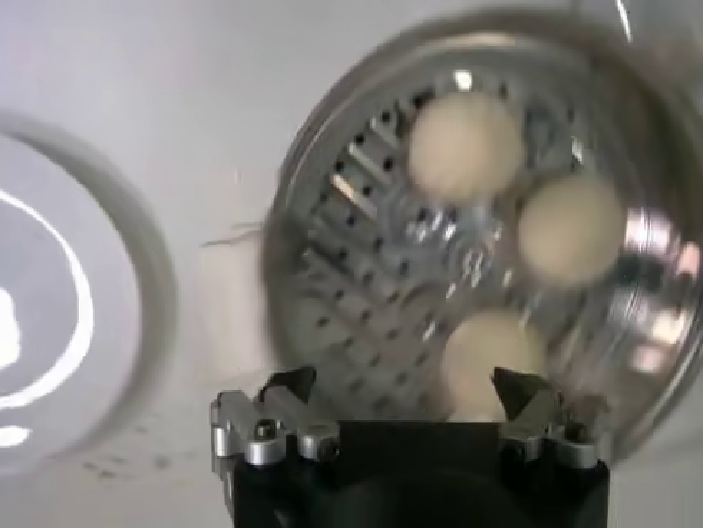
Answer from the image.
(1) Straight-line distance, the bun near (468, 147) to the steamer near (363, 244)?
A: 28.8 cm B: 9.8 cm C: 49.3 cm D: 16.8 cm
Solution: B: 9.8 cm
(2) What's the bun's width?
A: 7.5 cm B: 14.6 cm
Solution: A: 7.5 cm
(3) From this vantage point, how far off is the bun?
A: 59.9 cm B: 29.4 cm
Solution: B: 29.4 cm
